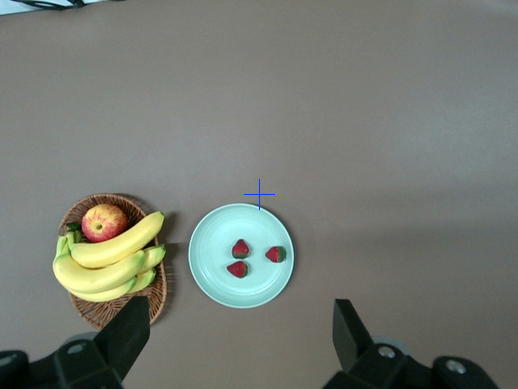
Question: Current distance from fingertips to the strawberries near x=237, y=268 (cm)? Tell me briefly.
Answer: My estimate: 42.1 cm.

